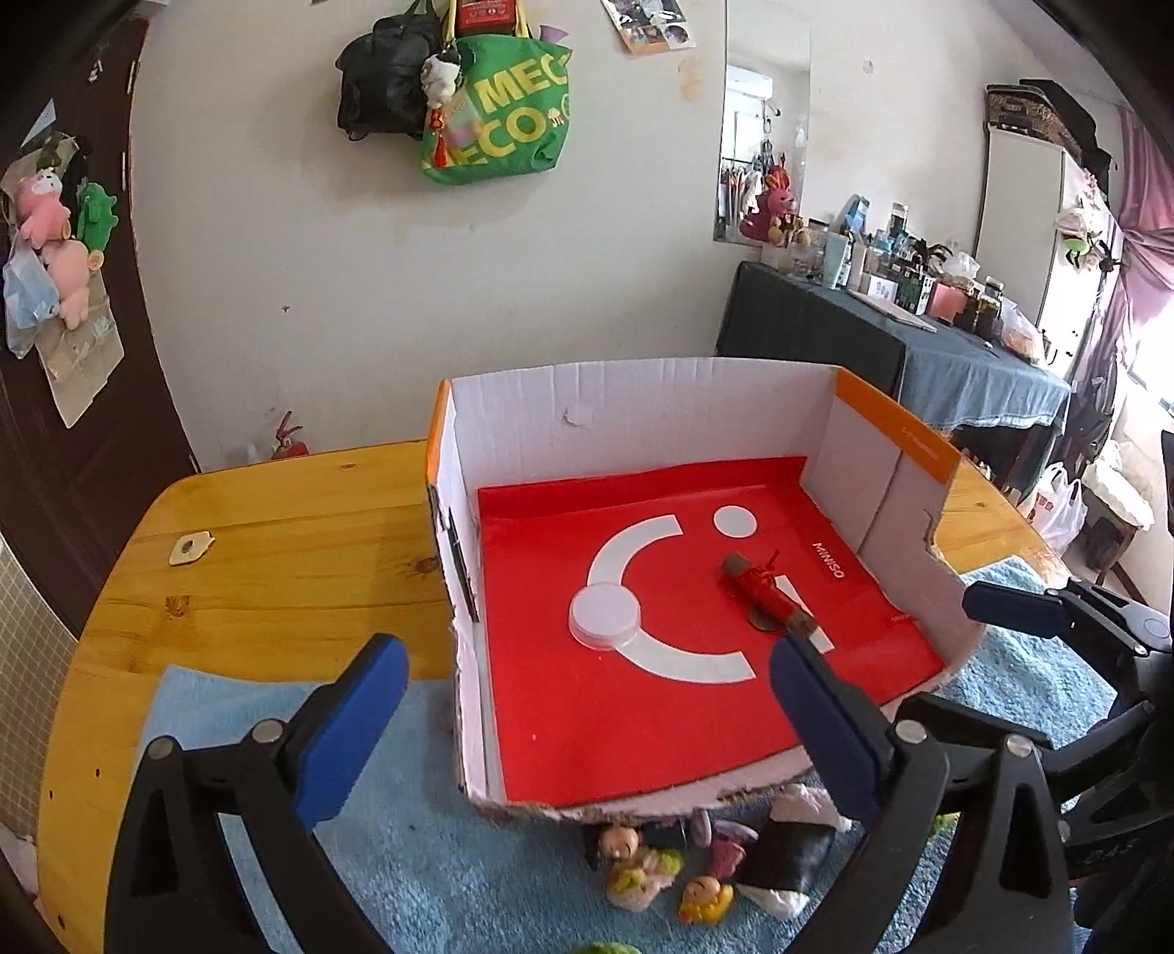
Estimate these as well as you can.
Input: For the log: distance between the open cardboard box at pixel (624, 412) and the cluttered dark side table at pixel (918, 346)?
Output: About 78.7 centimeters, straight-line.
Input: With the gripper opened to 9 centimeters, will the white round lid at pixel (604, 615) fit between the fingers? Answer yes or no.
Output: Yes.
Input: Who's closer to the camera, the round wooden table at pixel (279, 558) or the white round lid at pixel (604, 615)?
Output: I'd say the white round lid.
Input: In the actual world, the white round lid at pixel (604, 615) is how far from the round wooden table at pixel (279, 558)?
Output: My estimate is 24.7 centimeters.
Input: i need the depth for the open cardboard box at pixel (624, 412)
Output: I'd say 28.5 centimeters.
